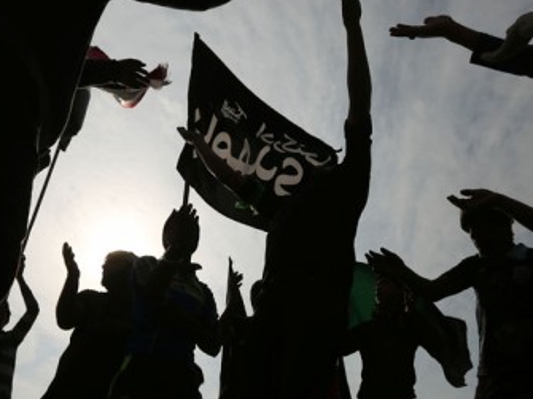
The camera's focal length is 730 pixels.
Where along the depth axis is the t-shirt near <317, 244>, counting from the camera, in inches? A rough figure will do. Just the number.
94
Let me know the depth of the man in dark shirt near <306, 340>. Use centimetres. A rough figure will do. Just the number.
221
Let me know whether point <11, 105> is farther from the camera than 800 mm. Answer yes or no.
yes
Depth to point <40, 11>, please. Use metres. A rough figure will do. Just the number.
1.65
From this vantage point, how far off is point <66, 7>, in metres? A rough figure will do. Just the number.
1.69
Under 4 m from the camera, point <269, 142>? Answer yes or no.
no
